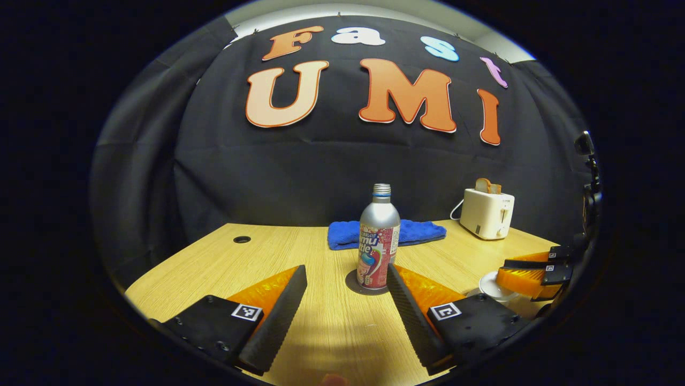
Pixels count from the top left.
Input: Is the 2 cm opening of the gripper too small for the bottle at <379, 221>? Answer yes or no.
Output: Yes.
Input: The bottle at <379, 221> won't move. To reach it, does the dark round coaster at <350, 279> go up or down in the image?
Output: up
